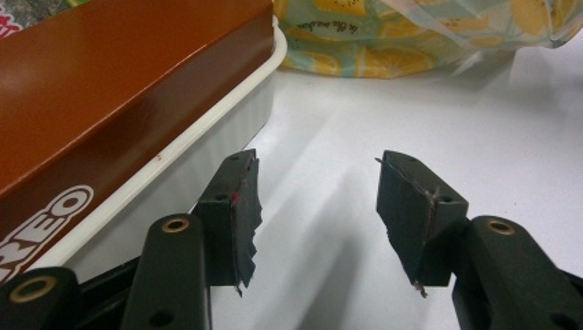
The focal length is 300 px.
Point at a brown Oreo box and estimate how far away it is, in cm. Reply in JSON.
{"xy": [116, 72], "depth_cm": 7.8}
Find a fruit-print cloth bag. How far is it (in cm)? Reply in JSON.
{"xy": [355, 37], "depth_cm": 16.2}
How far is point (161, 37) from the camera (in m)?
0.089
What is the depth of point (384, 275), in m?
0.112
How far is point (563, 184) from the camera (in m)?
0.147
